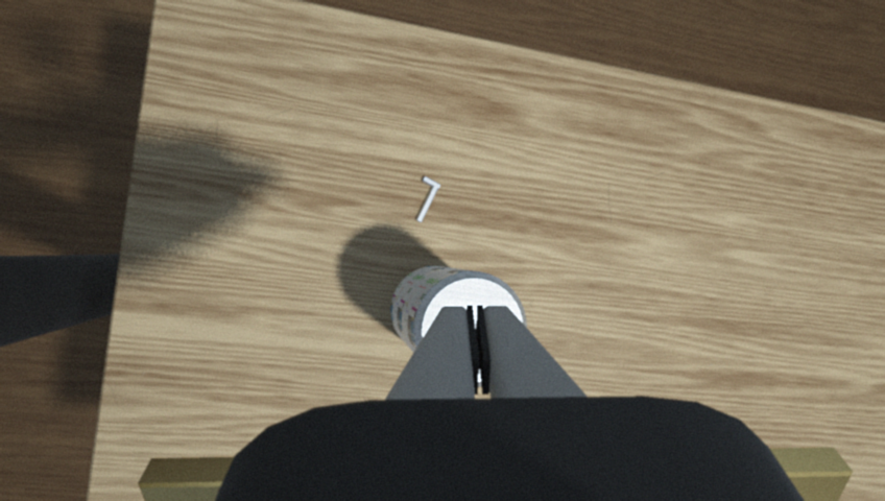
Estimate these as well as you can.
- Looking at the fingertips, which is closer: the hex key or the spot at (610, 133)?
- The hex key
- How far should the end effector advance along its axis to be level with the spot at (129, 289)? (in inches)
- ~8.4 inches
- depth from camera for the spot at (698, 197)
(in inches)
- ~18.8 inches
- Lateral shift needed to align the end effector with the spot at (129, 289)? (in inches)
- Left: 8.7 inches
